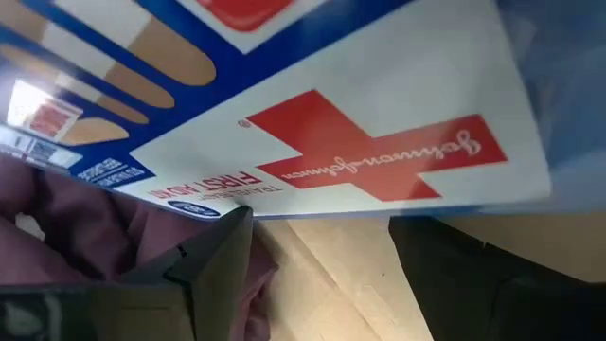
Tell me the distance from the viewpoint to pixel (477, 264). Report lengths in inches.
Somewhere near 2.6 inches.

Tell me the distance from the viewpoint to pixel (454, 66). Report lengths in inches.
Somewhere near 1.7 inches.

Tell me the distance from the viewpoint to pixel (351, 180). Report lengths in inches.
Somewhere near 3.0 inches.

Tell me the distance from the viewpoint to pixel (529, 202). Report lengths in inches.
Somewhere near 2.7 inches.

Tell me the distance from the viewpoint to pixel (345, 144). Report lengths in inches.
Somewhere near 2.5 inches.

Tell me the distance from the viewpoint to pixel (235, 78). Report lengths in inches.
Somewhere near 2.1 inches.

